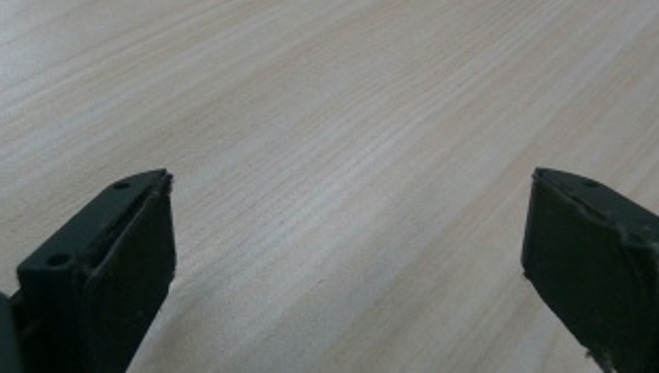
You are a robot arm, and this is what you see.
The camera is separated from the spot at pixel 248,329 by 11.2 centimetres.
In camera coordinates, the spot at pixel 544,244 has a depth of 8.8 centimetres.
The range from the camera to the spot at pixel 71,150 is 12.8 centimetres.
Between the spot at pixel 632,195 and the spot at pixel 203,212, the nearer to the camera turns out to be the spot at pixel 203,212.
In camera coordinates, the spot at pixel 73,201 has a depth of 12.1 centimetres.
The spot at pixel 35,226 lies at roughly 11.6 centimetres from the camera.
The distance of the spot at pixel 35,226 from the spot at pixel 544,244 is about 11.8 centimetres.
